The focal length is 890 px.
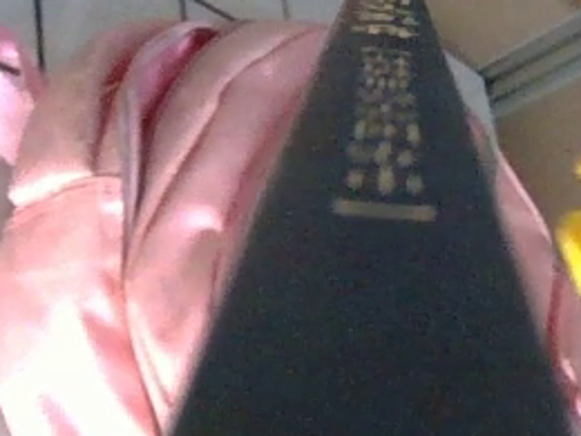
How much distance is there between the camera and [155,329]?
0.328 meters

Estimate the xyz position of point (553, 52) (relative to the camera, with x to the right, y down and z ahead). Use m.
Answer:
(0.259, -0.161, 0.879)

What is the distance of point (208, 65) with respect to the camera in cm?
39.7

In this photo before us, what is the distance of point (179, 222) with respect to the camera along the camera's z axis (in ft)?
1.129

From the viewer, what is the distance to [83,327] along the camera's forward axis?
32.6 centimetres

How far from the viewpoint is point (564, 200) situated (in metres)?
0.862

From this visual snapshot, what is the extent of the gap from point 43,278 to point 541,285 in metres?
0.266

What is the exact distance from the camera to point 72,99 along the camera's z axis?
35.7 cm

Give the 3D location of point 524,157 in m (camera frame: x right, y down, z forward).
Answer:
(0.238, -0.060, 0.901)

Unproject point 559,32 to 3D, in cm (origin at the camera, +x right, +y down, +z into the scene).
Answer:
(26.3, -17.9, 87.2)

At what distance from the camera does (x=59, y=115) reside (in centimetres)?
35.4

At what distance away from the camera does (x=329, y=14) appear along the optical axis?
67.0 cm

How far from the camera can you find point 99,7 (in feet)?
1.575
